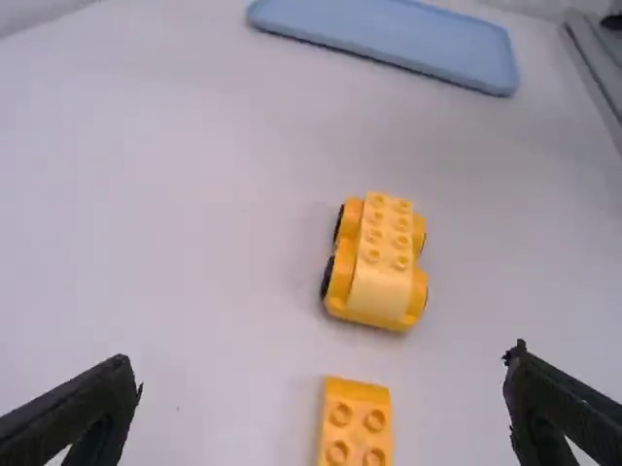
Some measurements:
The scene depth at the surface at [430, 125] is 16 inches.
The surface at [514, 119] is at a depth of 17 inches.
Comparing the surface at [112, 430] and the surface at [572, 199], the smaller distance from the camera belongs to the surface at [112, 430].
The surface at [125, 127] and the surface at [32, 380] are 8 inches apart.
The camera sees the surface at [32, 380] at a depth of 7 inches.
The distance from the camera to the surface at [125, 127] comes out to 13 inches.
A string stretched from the surface at [430, 125] to the surface at [322, 54] would measure 7 inches.
